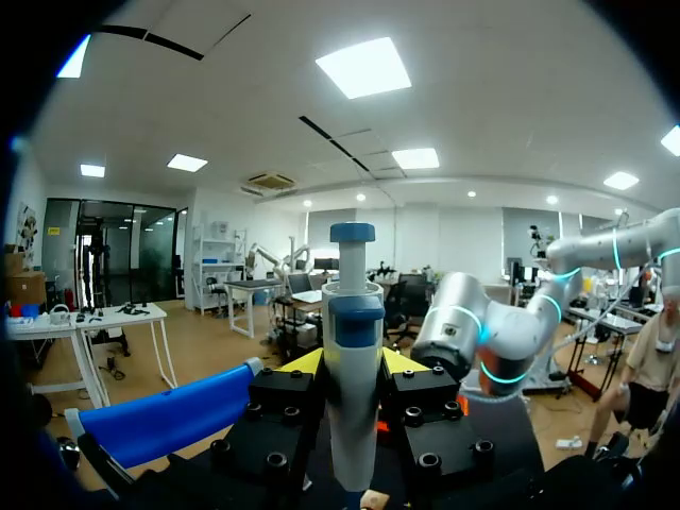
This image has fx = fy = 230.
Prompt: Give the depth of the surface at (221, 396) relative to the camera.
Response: Approximately 8.2 inches

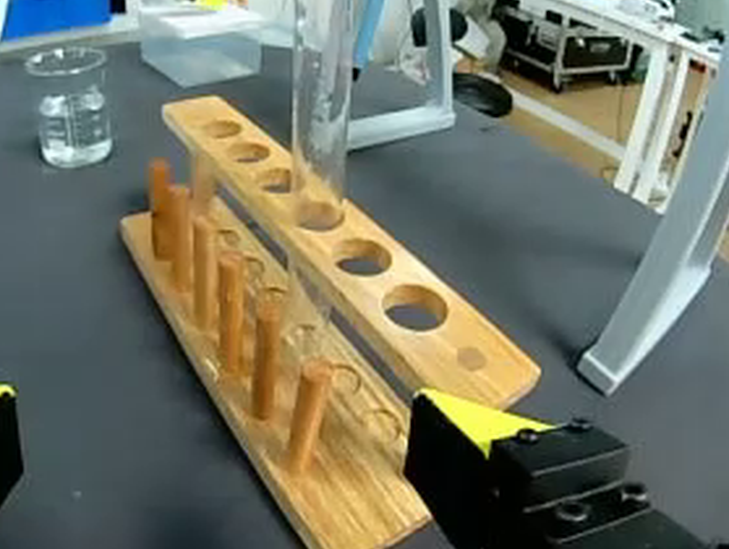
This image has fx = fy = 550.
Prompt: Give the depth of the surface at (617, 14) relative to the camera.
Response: Approximately 60.1 inches

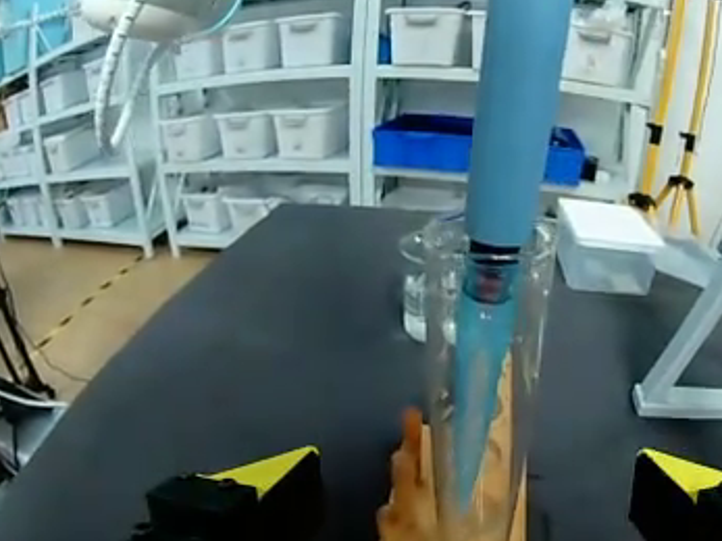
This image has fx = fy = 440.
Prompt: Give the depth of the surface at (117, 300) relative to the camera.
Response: Approximately 80.8 inches

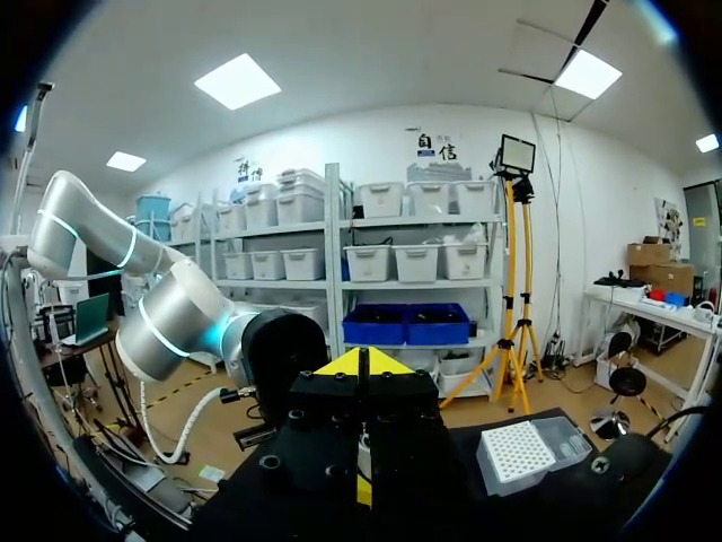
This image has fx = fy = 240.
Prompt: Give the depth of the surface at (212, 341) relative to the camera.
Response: Approximately 9.7 inches

